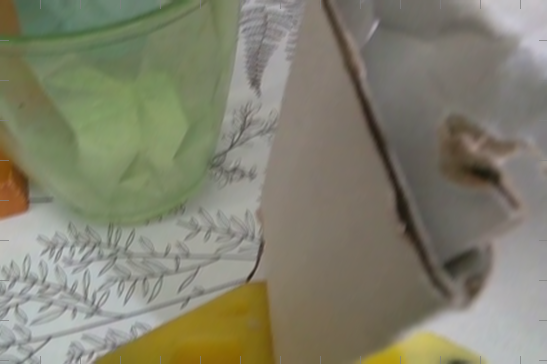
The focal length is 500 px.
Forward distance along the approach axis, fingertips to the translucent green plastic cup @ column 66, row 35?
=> Approximately 2.2 centimetres
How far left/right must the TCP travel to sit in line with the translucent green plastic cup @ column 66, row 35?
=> Left 4.1 centimetres
